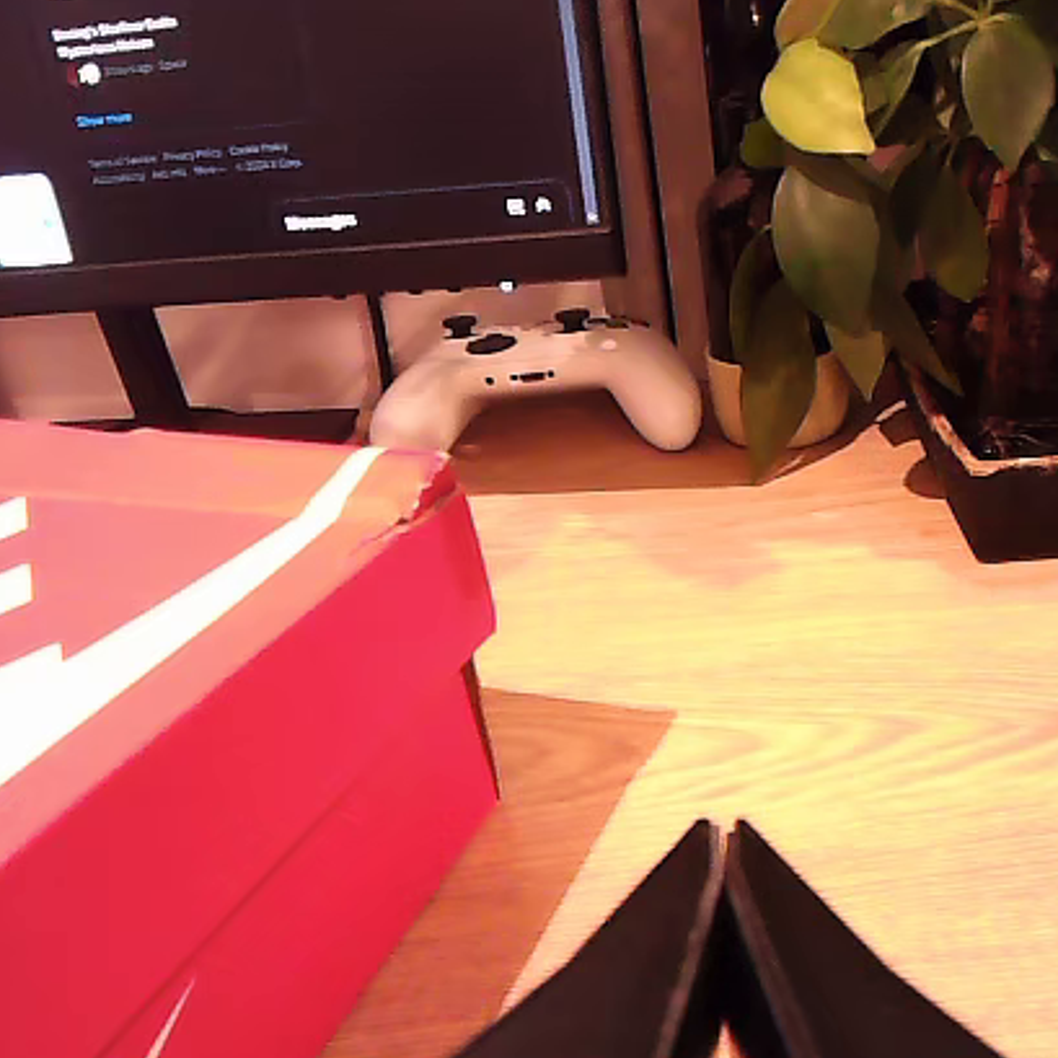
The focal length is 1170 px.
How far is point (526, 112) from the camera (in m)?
0.407
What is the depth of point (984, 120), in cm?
34.8
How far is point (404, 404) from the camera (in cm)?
55.4
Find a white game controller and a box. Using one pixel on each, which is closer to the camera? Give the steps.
White game controller: at (580, 353), depth ≈ 56.3 cm
Box: at (179, 769), depth ≈ 21.4 cm
Compare the depths: 21.4 < 56.3
Closer to the camera: box
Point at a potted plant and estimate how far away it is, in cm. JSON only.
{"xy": [994, 213], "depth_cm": 43.8}
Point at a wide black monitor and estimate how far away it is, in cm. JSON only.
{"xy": [86, 146], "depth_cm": 43.5}
